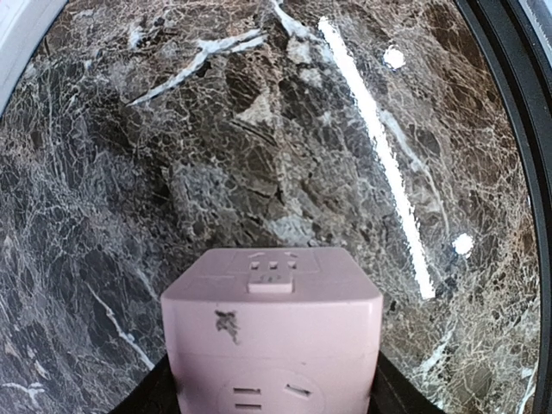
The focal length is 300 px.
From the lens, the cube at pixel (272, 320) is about 0.068 m away.
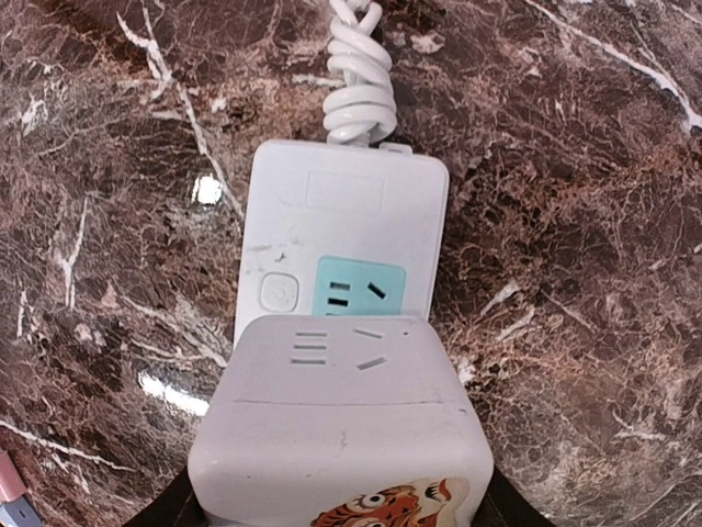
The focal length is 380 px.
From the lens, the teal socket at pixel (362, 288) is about 0.144 m away.
